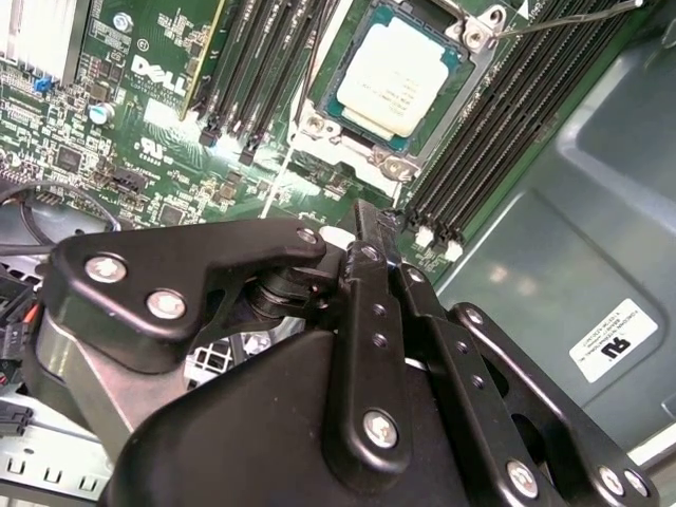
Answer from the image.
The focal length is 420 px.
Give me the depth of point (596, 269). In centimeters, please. 16.5 centimeters
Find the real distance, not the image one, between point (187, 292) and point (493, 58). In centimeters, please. 19.0 centimeters
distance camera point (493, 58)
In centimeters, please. 19.9 centimeters
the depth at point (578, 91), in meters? 0.208 meters
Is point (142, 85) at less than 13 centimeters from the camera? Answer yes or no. No
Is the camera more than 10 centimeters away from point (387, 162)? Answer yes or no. Yes
